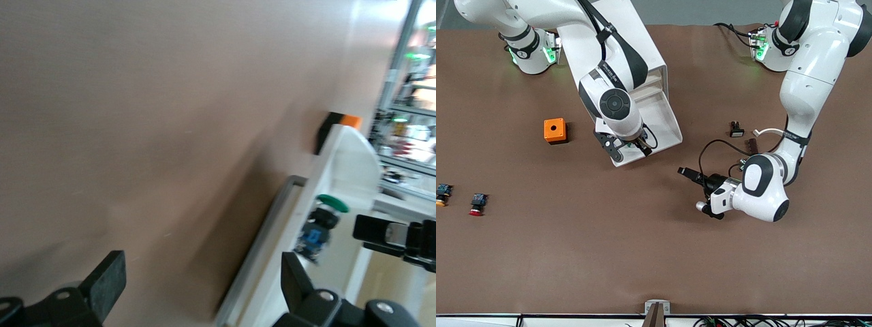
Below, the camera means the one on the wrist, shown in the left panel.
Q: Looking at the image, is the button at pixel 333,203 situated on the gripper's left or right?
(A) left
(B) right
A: B
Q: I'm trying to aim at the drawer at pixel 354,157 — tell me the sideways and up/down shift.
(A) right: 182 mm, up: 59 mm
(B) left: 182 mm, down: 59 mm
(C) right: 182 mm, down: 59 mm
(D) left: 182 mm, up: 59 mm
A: A
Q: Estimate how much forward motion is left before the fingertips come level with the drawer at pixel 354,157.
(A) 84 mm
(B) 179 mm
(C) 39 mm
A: B
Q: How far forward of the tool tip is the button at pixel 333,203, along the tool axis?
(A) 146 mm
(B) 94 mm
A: A
